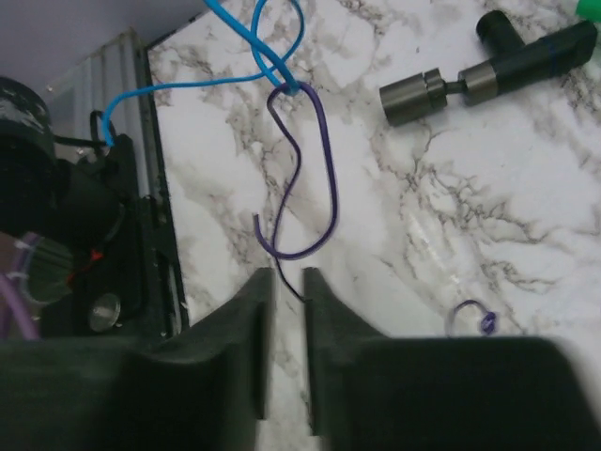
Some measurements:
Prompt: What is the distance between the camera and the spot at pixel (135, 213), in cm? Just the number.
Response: 32.6

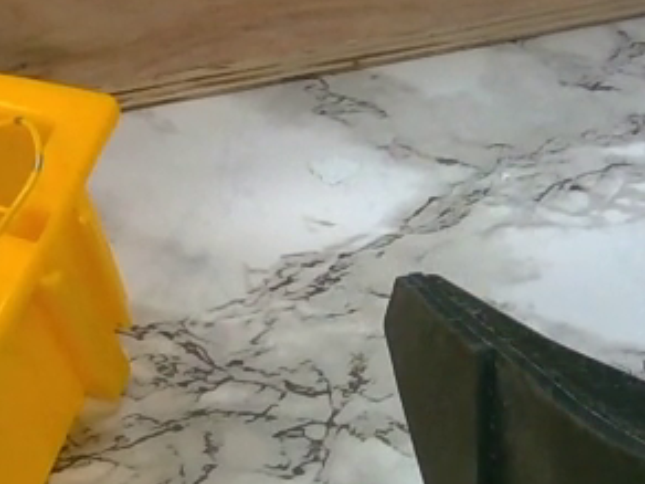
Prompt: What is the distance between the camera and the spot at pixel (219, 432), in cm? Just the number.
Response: 21.9

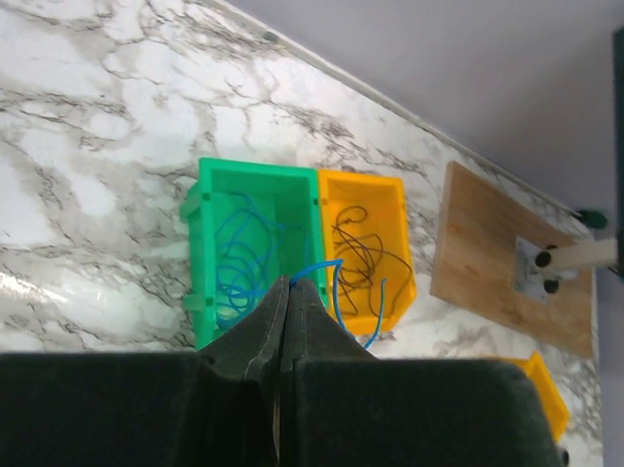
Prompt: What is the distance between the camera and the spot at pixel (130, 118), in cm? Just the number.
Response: 39.3

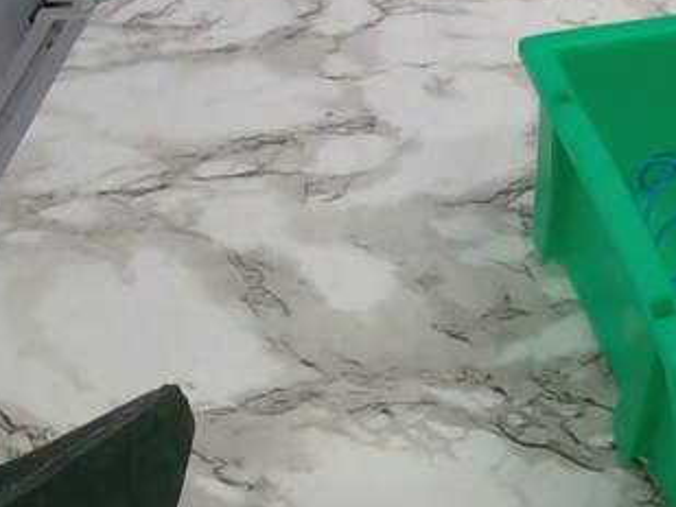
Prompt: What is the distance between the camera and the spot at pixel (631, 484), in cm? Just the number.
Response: 26.4

